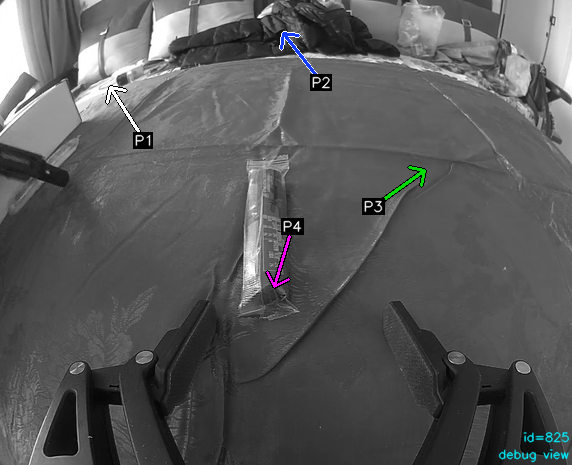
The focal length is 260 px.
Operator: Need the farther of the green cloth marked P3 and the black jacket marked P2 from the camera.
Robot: black jacket
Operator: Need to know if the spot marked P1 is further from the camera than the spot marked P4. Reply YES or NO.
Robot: YES
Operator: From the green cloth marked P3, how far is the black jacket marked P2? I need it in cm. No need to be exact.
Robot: 86
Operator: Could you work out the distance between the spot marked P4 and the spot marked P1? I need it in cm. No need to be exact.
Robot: 116
